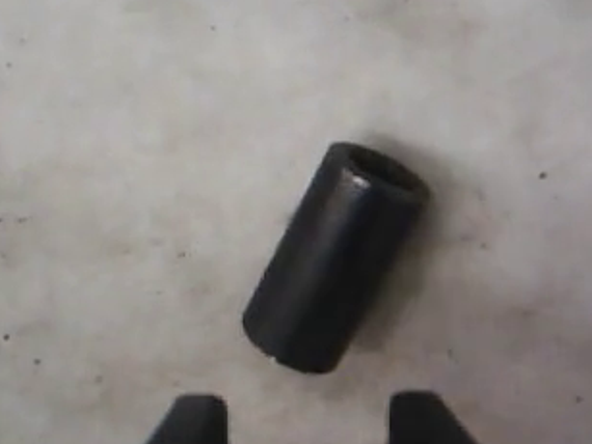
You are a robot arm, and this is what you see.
Operator: I'd like the distance from the camera to the sleeves @ column 338, row 255.
Options: 27.6 cm | 14.2 cm
Robot: 14.2 cm
Operator: Please estimate how far the surface at column 558, row 107 lies from the sleeves @ column 338, row 255.
Options: 4.0 cm | 2.3 cm
Robot: 4.0 cm
Operator: Less than 8 cm between the lens and the surface at column 116, row 377?
Options: No | Yes
Robot: No
